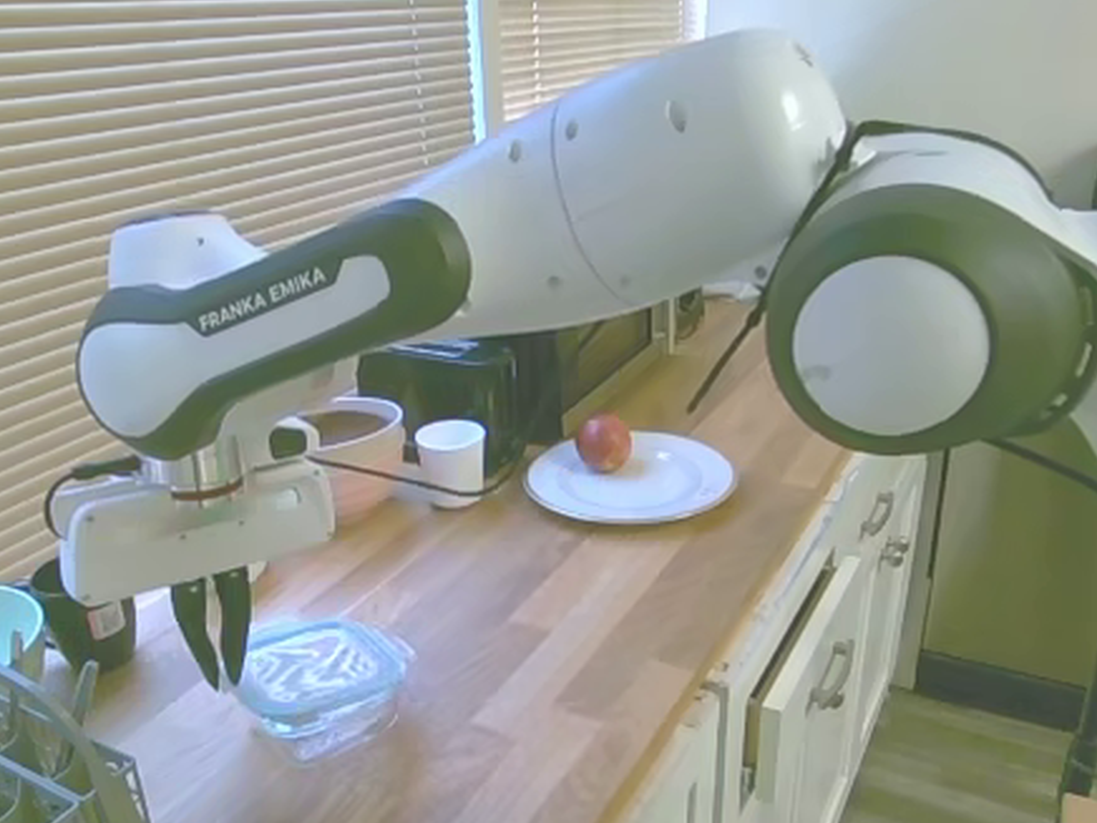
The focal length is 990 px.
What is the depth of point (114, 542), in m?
0.69
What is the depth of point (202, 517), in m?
0.72
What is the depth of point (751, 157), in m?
0.42
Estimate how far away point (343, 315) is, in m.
0.48
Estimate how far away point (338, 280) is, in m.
0.48
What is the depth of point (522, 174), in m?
0.46
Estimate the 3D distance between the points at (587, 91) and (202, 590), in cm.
46.0
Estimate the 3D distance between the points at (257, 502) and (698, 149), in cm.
44.1
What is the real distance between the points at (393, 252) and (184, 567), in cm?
35.1
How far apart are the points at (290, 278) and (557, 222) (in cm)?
13.4
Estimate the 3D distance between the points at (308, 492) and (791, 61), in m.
0.47
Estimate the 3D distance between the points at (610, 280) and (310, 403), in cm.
24.1
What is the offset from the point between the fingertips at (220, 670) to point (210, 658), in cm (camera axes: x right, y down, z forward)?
-0.2, -1.3, -2.1
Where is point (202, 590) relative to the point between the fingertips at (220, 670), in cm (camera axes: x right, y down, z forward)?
-0.2, -6.7, -4.1
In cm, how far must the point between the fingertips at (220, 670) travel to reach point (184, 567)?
10.6
